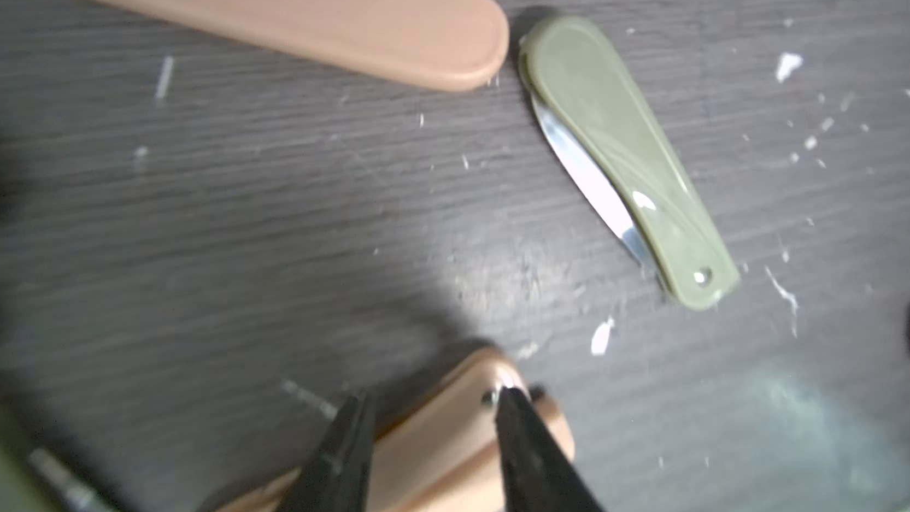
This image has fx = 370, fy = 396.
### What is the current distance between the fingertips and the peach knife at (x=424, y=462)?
1.6cm

